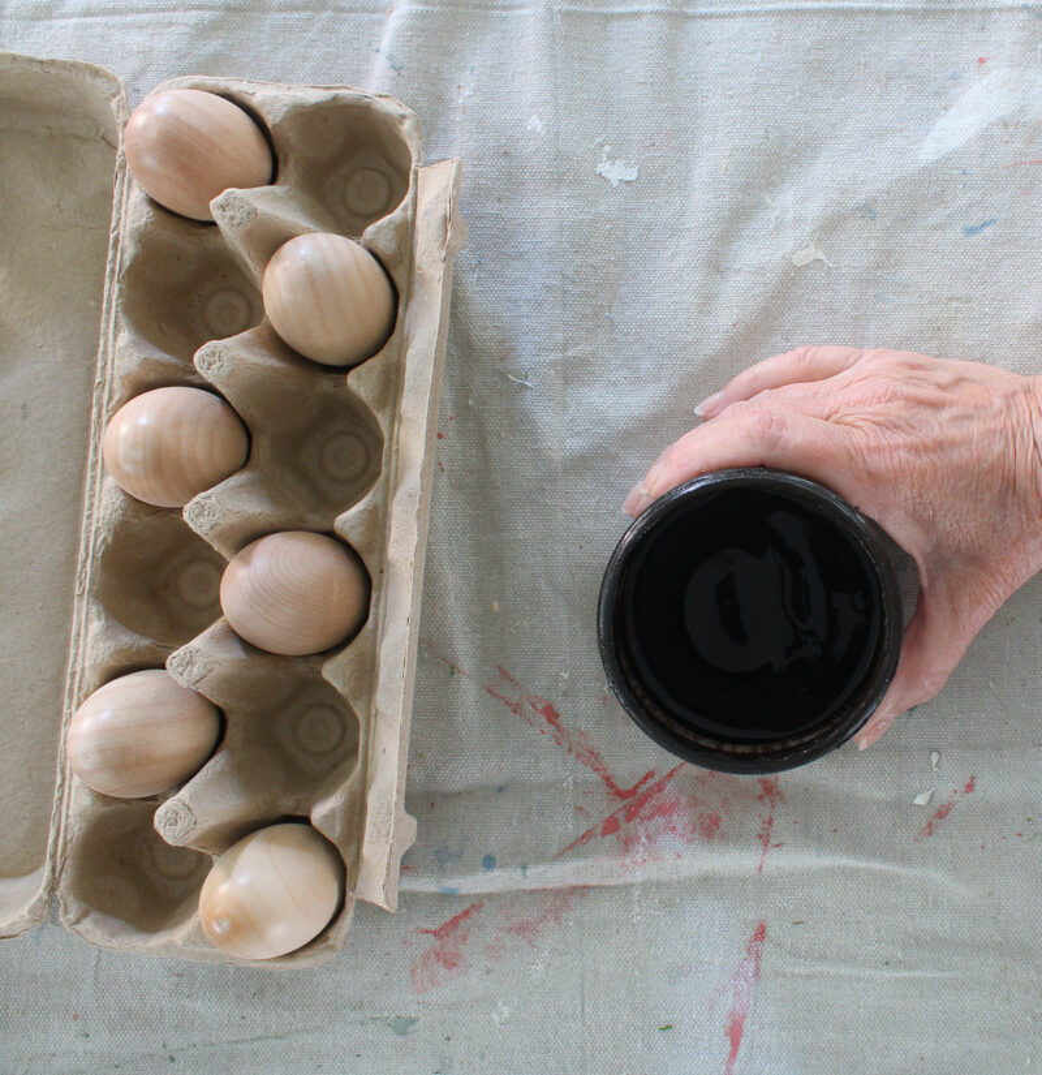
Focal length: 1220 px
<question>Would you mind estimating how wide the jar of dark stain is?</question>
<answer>10.0 centimeters</answer>
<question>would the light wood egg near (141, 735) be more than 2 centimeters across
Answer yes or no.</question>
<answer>yes</answer>
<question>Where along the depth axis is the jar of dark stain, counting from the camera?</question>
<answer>41.3 centimeters</answer>
